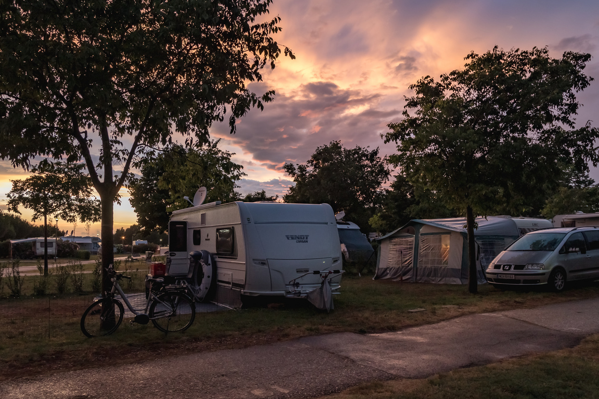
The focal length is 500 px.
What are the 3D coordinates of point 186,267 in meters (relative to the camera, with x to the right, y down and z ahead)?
(-2.97, 1.78, 13.32)

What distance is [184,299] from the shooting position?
30.0 ft

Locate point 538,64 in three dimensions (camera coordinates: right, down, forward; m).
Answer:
(6.48, -3.67, 13.48)

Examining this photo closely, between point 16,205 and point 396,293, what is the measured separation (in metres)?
16.3

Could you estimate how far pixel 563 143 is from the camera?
42.7 feet

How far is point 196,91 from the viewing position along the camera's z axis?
360 inches

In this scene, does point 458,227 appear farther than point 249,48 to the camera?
Yes

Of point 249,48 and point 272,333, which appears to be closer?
point 272,333

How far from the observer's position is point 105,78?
8776mm

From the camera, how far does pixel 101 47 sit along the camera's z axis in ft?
28.7

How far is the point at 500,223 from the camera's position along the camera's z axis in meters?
18.7

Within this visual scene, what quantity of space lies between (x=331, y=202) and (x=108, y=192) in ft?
115

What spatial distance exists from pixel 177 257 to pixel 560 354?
9.19 m

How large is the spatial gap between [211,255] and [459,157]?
6.99 m

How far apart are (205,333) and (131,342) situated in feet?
4.06

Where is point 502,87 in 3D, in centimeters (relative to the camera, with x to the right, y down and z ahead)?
(550, -305, 1351)

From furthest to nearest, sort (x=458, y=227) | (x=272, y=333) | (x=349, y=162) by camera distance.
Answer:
(x=349, y=162) → (x=458, y=227) → (x=272, y=333)

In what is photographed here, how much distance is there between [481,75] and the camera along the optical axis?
44.5 feet

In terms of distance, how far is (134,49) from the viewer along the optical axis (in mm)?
9152

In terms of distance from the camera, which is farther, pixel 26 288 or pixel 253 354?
pixel 26 288

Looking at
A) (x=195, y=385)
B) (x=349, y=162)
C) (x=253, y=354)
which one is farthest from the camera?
(x=349, y=162)

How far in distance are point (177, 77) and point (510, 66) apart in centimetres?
919

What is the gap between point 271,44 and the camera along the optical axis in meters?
10.4
